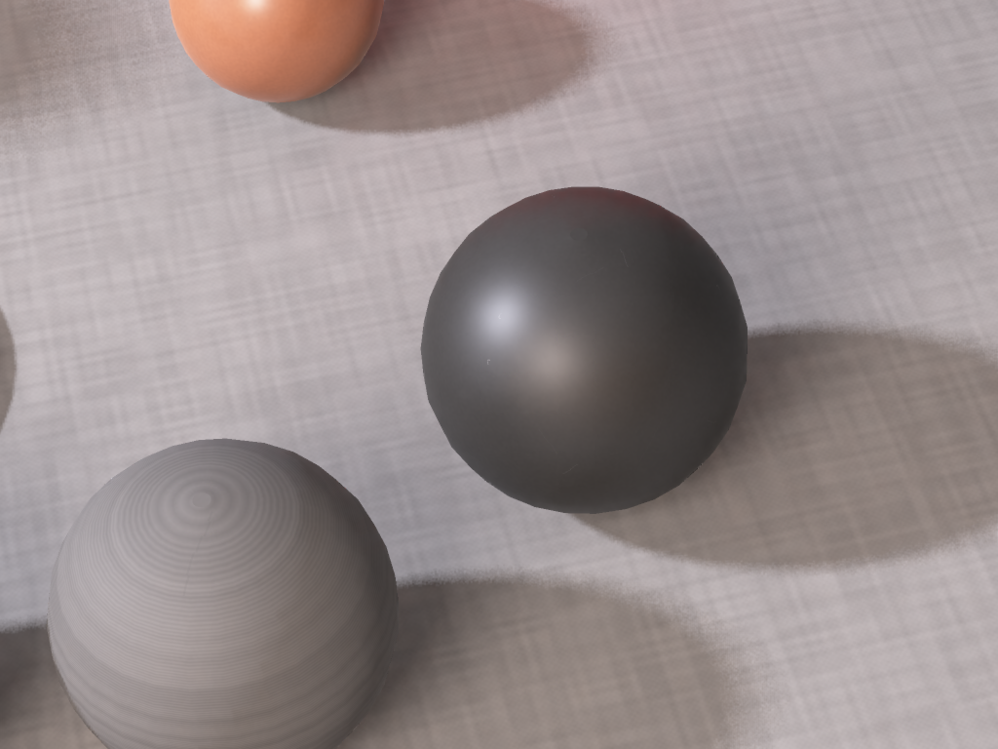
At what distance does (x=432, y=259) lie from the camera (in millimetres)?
585

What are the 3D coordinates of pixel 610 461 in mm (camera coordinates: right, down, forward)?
(19, 15, 506)

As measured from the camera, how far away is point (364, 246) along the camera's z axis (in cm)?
58.8

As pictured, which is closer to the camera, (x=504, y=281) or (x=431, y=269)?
(x=504, y=281)

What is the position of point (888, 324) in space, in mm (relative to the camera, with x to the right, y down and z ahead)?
(73, -9, 567)

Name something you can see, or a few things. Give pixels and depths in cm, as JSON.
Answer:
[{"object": "ball", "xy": [222, 604], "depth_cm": 46.4}]

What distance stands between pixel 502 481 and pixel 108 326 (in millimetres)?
99

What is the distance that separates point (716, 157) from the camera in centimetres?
60.0

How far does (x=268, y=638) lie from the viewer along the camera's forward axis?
466 millimetres

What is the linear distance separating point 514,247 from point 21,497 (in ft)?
0.351

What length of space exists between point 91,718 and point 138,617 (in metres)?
0.023

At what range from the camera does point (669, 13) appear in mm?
630

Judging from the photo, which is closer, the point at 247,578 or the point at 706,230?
the point at 247,578

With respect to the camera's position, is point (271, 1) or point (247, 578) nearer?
point (247, 578)

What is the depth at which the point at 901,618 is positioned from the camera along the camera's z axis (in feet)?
1.706

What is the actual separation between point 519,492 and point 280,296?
0.277 ft

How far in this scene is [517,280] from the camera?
50.4 cm

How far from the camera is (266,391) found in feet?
1.849
